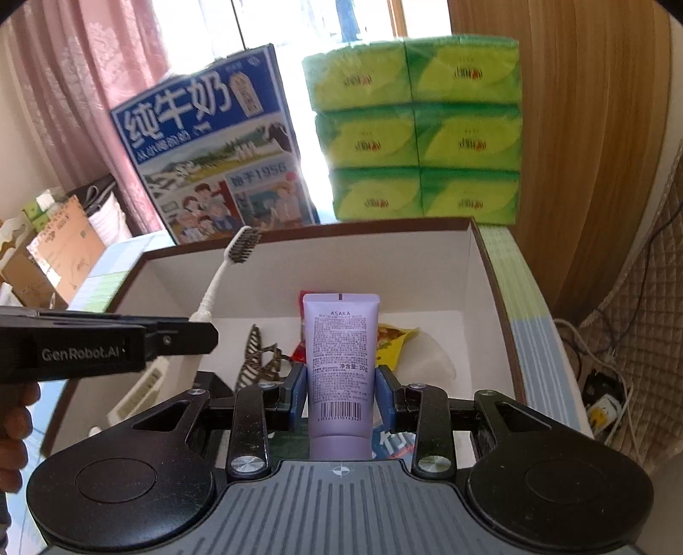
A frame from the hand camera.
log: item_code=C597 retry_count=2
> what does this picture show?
A black two-jaw gripper holding a purple tube above an open box of small items, with another gripper and a toothbrush on the left.
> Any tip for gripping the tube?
Squeeze gently, it's soft and could leak.
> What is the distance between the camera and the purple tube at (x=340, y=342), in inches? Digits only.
5.7
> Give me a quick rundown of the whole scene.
A gripper is holding a light purple tube upright over an open white-lined box with assorted small items in it, and a second gripper on the left has a toothbrush with a white handle. Behind the box are a blue carton with Chinese text and a stack of green packs. There's a bright window with a pink curtain at the back left and a wood panel on the right.
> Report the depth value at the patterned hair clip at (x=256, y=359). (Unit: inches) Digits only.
12.3
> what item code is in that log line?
The item code is C597.
